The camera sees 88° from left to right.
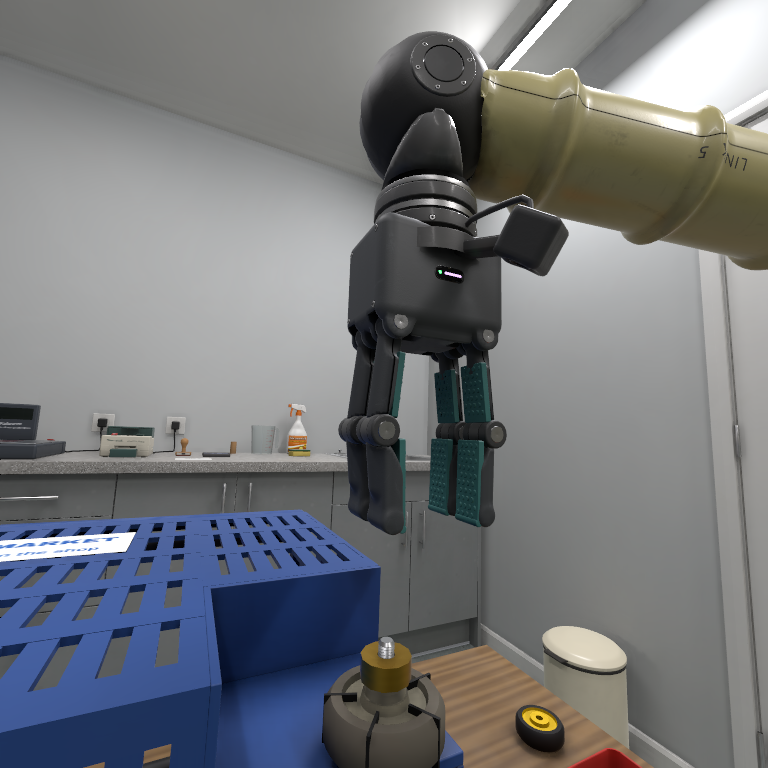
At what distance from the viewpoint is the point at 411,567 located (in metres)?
1.82

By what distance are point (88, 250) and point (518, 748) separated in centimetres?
237.1

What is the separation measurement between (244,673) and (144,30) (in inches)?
94.46

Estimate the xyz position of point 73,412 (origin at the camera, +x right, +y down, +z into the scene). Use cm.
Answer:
(-141.6, 13.0, 179.5)

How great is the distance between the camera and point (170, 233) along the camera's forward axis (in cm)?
204.6

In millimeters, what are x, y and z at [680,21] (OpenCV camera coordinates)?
(1035, -1265, 1373)

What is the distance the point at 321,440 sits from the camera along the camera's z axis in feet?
7.51

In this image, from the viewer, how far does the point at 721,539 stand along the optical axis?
112.9 centimetres

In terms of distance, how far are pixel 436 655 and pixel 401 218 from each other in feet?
7.14

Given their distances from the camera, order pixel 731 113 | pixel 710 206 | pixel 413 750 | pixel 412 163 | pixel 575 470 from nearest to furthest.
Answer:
pixel 413 750
pixel 412 163
pixel 710 206
pixel 731 113
pixel 575 470

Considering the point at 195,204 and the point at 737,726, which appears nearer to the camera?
the point at 737,726

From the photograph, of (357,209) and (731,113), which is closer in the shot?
(731,113)

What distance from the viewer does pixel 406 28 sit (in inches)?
64.04

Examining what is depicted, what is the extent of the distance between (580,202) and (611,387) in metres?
1.44

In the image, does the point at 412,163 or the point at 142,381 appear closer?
the point at 412,163

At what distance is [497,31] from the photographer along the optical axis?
1.62 meters

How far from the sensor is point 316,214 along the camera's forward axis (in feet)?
7.92

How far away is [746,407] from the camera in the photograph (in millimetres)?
1117

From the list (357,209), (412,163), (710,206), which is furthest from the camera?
(357,209)

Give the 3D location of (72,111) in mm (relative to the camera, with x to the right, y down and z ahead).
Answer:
(-1511, -1322, 1909)

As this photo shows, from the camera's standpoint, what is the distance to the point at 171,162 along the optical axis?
2.08 m

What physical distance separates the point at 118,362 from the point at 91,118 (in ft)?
4.00

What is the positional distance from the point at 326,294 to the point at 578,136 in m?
2.25
